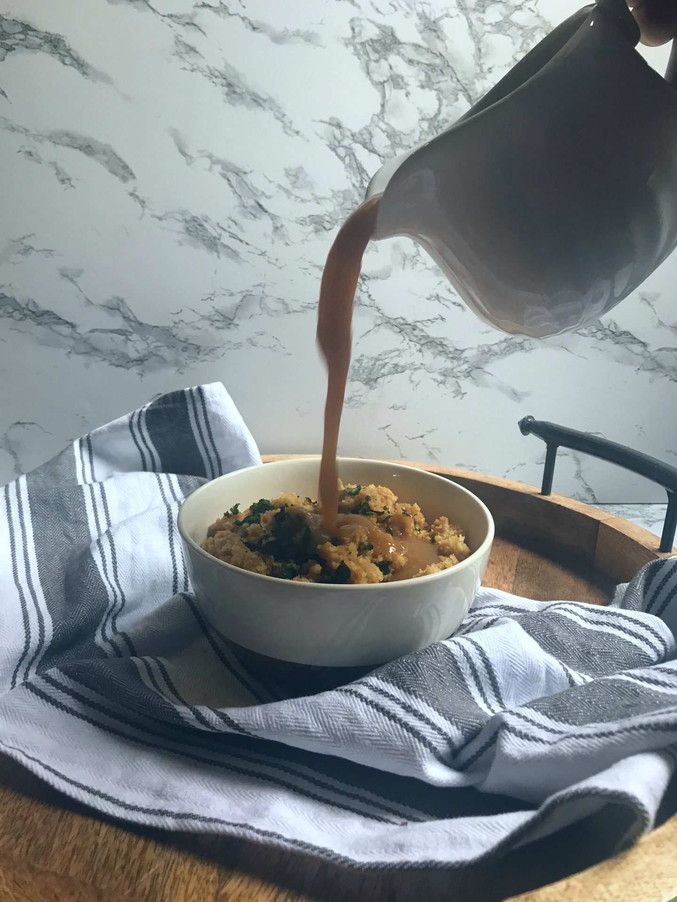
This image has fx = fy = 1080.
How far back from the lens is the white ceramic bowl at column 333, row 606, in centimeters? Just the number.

49

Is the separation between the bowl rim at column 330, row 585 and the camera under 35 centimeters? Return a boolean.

false

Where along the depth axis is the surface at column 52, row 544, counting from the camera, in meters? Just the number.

0.62

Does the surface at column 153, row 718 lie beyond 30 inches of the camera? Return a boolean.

false

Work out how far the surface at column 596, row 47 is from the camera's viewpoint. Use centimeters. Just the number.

43

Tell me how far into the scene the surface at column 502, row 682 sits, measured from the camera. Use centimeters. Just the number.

50

